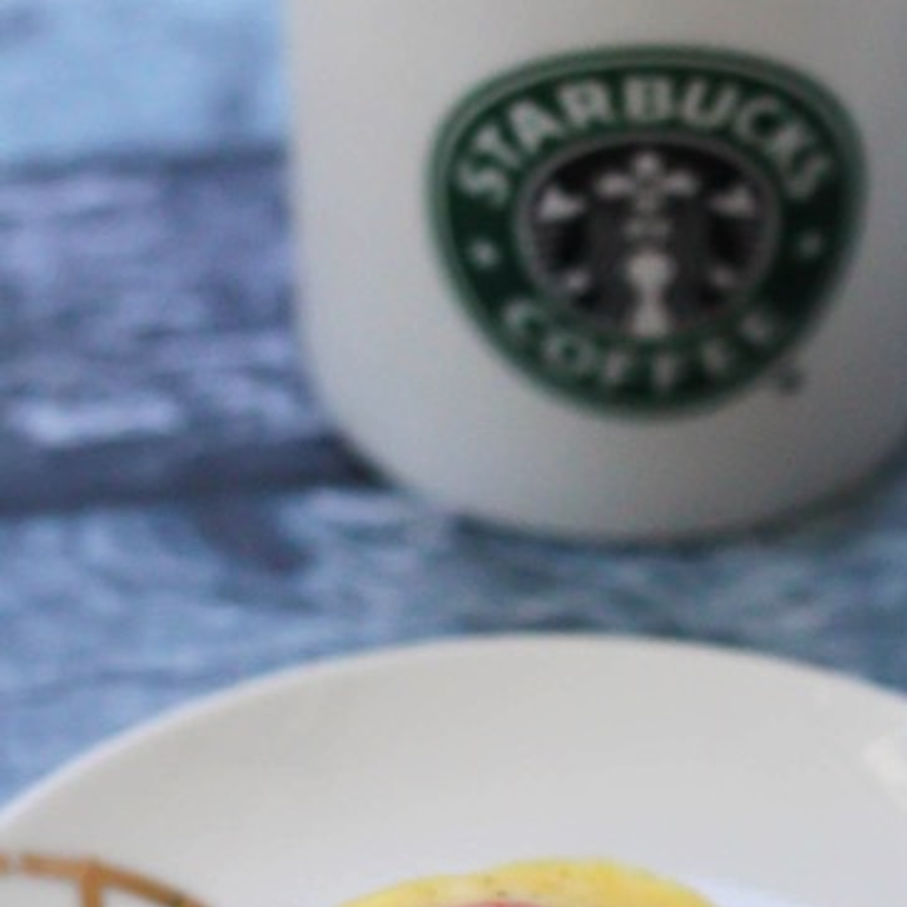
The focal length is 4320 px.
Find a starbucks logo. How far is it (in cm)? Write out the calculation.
Position in the image: (647, 219)
Endpoints: (438, 229), (856, 209)
Size in the image = √((856 - 438)² + (229 - 209)²) = 418 px
Real size ≈ 4.5 cm
Depth = focal length · real size / size in the image = 4320 · 4.5 / 418 = 46.5 cm
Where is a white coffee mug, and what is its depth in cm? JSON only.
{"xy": [687, 33], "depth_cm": 45.3}
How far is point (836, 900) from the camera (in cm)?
43.7
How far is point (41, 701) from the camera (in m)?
0.475
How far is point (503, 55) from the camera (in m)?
0.455
